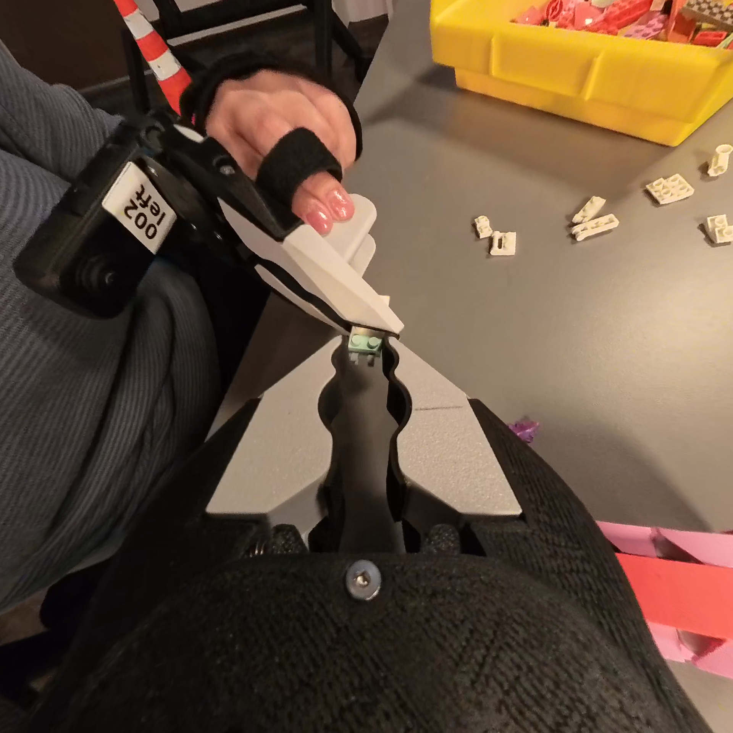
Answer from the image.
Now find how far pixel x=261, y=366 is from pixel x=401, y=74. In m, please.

around 0.339 m

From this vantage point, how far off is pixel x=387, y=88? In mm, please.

around 313 mm

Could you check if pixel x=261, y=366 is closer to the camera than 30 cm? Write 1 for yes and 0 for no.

1

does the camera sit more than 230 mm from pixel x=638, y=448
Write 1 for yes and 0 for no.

0

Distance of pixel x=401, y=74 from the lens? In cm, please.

around 31.8 cm

